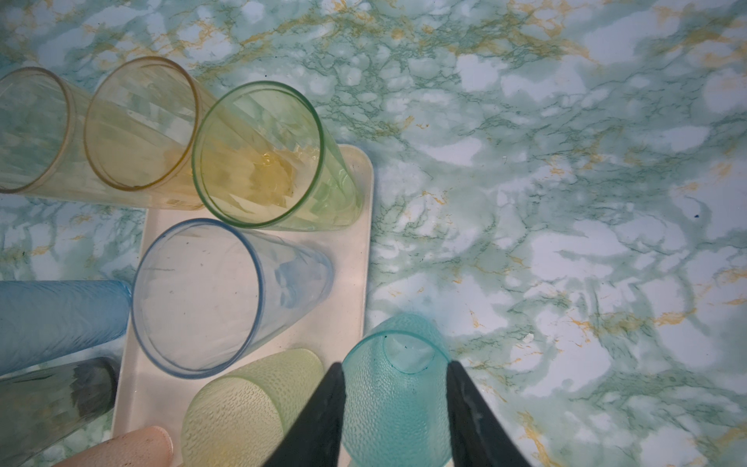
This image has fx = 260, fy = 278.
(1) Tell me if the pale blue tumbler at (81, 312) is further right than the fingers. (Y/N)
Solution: N
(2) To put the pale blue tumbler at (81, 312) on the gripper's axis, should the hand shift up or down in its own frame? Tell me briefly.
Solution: Move down.
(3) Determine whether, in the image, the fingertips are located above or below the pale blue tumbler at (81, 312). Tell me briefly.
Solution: In the image, the fingertips are below the pale blue tumbler at (81, 312).
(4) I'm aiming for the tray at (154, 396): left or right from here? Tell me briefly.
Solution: The tray at (154, 396) is positioned to the gripper's left.
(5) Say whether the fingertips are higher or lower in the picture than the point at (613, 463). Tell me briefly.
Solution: The fingertips are higher in the picture.
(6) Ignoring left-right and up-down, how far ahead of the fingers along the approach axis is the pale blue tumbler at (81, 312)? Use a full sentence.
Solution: Along where the gripper points, the separation between its tips and the pale blue tumbler at (81, 312) is 13.5 cm.
